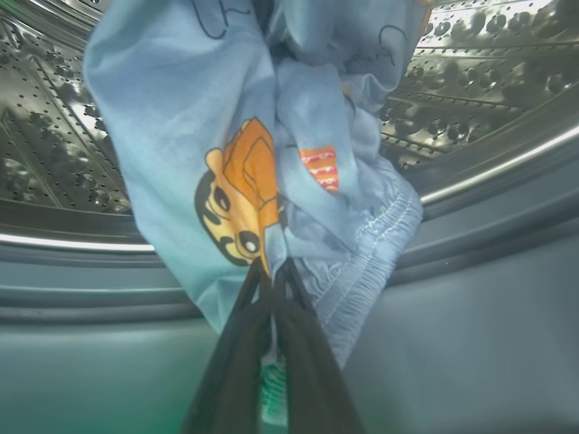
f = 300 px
From this vantage point, how far off is the point at [442, 378]?
Answer: 8.8 cm or so.
How far into the scene is the point at [271, 236], counting from the camera?
Answer: I'd estimate 8.8 cm.
is the point at [453, 246] further away than 4.9 cm from cam
Return a boolean.
Answer: True
Estimate the true distance between the point at [395, 391] and the point at [271, 236].
Answer: Around 6.0 cm.
Please determine how far apart the point at [318, 255] and the point at [453, 246] are.
Answer: Estimated: 5.2 cm.
What's the camera depth reading for the point at [395, 391]?
Answer: That's 8.9 cm.
Is the separation between the point at [304, 85] and the camera under 4 cm? Return a boolean.
Answer: False
